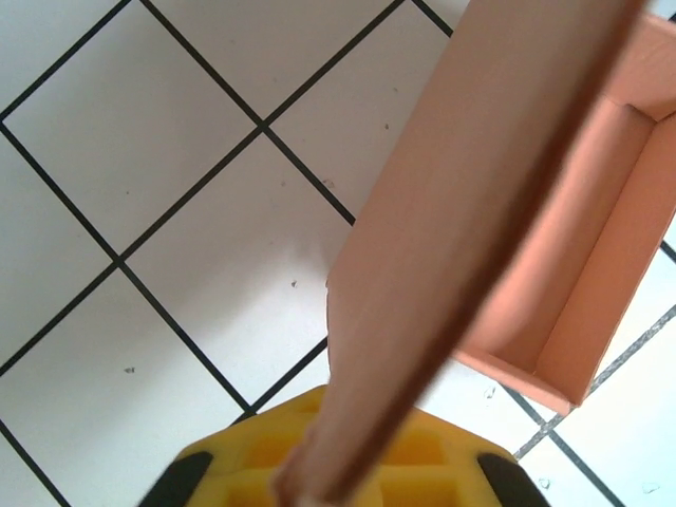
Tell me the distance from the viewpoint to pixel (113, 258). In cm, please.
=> 21.0
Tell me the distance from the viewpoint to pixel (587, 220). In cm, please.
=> 19.7
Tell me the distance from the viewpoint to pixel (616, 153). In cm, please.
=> 19.8
